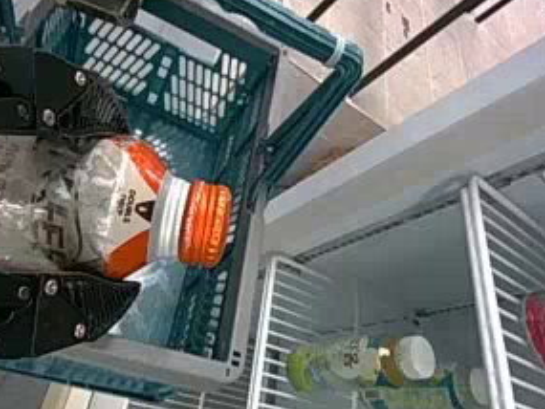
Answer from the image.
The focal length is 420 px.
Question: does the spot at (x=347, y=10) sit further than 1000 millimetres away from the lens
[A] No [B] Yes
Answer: [B]

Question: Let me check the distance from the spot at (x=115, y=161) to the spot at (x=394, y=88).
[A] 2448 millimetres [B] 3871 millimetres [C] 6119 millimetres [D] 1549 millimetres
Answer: [D]

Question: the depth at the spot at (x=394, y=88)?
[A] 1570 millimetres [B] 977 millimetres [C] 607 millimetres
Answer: [A]

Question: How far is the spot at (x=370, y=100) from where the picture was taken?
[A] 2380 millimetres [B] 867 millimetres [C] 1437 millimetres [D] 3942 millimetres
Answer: [C]

